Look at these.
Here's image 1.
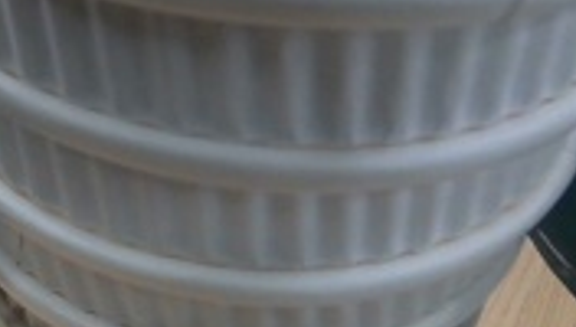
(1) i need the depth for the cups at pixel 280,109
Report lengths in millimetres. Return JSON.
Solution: {"value_mm": 44}
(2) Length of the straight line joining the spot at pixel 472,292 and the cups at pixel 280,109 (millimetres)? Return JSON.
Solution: {"value_mm": 36}
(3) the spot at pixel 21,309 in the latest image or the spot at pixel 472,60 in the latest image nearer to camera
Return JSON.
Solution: {"value": "spot at pixel 472,60 in the latest image"}
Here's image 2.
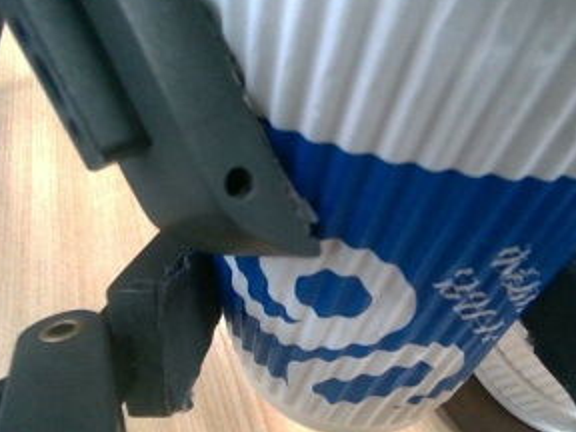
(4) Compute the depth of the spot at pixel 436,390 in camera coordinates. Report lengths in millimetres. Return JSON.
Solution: {"value_mm": 76}
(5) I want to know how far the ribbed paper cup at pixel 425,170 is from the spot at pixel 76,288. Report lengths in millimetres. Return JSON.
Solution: {"value_mm": 171}
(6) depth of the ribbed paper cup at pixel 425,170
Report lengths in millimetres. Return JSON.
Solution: {"value_mm": 47}
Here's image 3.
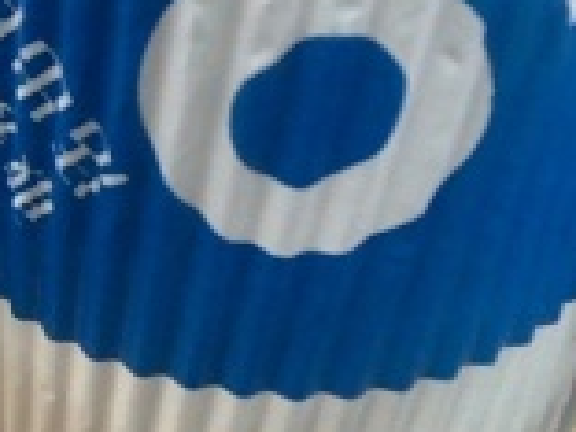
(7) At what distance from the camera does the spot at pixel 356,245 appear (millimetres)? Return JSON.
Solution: {"value_mm": 62}
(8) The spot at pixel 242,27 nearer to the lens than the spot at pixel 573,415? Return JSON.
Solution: {"value": true}
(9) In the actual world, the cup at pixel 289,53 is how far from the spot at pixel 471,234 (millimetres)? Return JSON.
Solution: {"value_mm": 21}
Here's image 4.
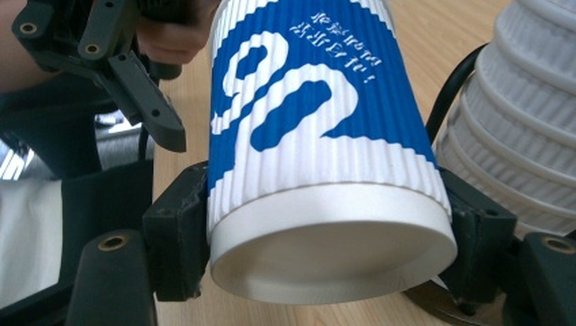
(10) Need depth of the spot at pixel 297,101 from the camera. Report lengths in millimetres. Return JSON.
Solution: {"value_mm": 65}
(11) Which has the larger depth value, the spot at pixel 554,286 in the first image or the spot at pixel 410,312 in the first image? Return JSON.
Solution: {"value": "spot at pixel 554,286 in the first image"}
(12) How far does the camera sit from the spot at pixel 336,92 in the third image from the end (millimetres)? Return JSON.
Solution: {"value_mm": 42}
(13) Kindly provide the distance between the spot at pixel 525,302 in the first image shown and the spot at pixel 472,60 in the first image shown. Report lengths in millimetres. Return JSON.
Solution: {"value_mm": 256}
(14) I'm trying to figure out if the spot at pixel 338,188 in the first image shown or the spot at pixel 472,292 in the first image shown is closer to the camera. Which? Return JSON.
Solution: {"value": "spot at pixel 338,188 in the first image shown"}
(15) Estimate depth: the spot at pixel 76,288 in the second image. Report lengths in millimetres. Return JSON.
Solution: {"value_mm": 182}
